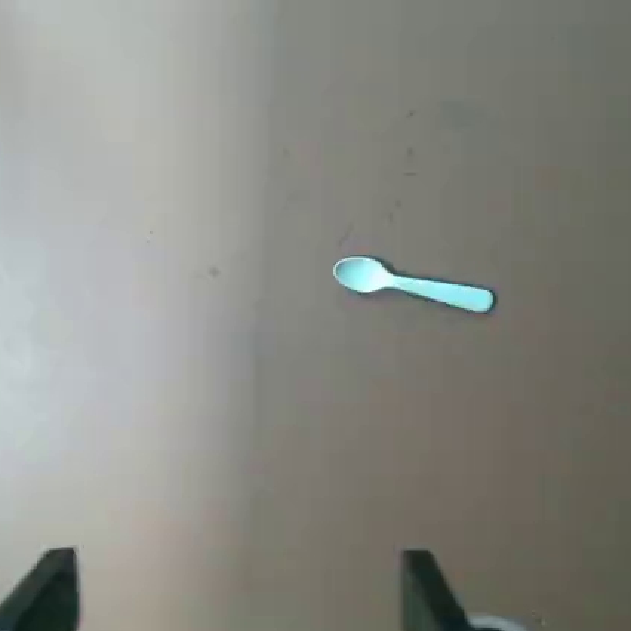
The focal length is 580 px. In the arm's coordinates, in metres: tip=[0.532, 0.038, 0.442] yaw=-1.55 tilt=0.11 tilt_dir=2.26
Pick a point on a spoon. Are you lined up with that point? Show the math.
Spoon: pixel (365, 274)
Spot straight below the gripper: (304, 334)
Offset right in the image ≈ 0.059 m
Offset up in the image ≈ 0.059 m
Image right, in the arm's axes = (cos(yaw), sin(yaw)) = (cos(-1.55), sin(-1.55)) = (0.021, -1.000)
Image up, in the arm's axes = (-sin(yaw), cos(yaw)) = (1.000, 0.021)
Move = offset right × image right + offset up × image up = 0.059 × (0.021, -1.000) + 0.059 × (1.000, 0.021) = (0.060, -0.058) m
Target = tip + move = (0.532, 0.038) + (0.060, -0.058) = (0.592, -0.020) m
Length of the move = √(0.060² + (-0.058)²) = 0.083 m
Lined up (within 0.02 m)? 0.083 ≥ 0.02, so no
